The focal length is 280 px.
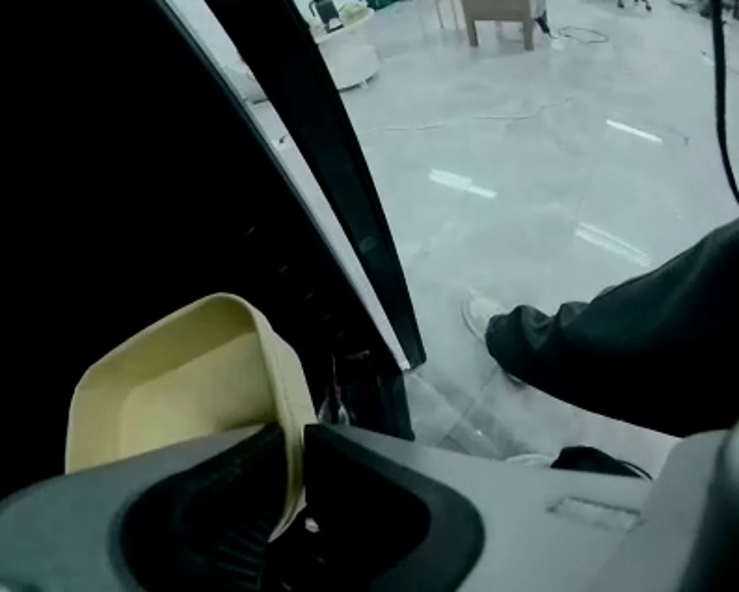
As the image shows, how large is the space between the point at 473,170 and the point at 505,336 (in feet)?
2.452

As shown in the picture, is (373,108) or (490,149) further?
(373,108)

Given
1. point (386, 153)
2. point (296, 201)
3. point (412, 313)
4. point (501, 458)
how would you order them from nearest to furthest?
point (296, 201) < point (412, 313) < point (501, 458) < point (386, 153)

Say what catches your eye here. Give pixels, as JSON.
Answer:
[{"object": "container", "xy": [174, 388]}]

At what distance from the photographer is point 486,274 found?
0.895m

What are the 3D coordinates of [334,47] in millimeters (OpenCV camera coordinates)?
(-145, -1861, 1693)

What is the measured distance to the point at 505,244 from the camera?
92.5cm

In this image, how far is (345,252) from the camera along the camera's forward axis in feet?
1.097

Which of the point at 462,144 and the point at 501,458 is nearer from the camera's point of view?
the point at 501,458

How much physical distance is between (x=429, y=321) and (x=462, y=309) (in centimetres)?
10.5

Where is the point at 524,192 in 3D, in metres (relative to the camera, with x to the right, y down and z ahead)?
(0.584, -0.369, 1.001)

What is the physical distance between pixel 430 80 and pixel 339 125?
5.980 ft

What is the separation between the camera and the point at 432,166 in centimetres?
116.8

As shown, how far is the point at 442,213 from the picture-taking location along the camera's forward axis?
104.2 cm

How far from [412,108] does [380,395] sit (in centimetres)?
147.6

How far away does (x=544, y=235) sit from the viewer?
0.905m

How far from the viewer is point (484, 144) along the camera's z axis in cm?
116.0

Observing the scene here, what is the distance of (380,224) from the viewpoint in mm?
316
